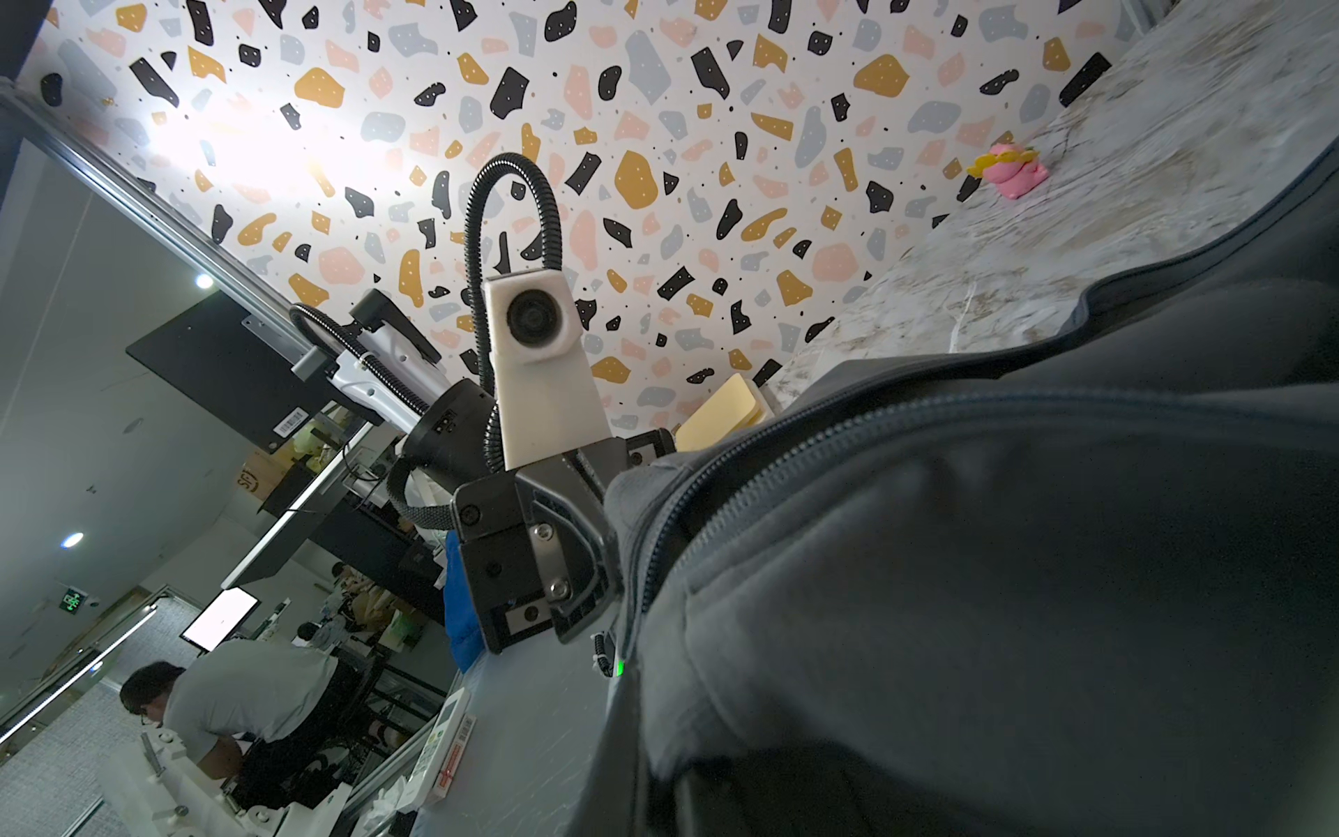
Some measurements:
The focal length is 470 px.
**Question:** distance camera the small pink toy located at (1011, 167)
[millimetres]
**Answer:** Roughly 457 millimetres.

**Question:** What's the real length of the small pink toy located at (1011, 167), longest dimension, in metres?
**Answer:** Roughly 0.058 metres.

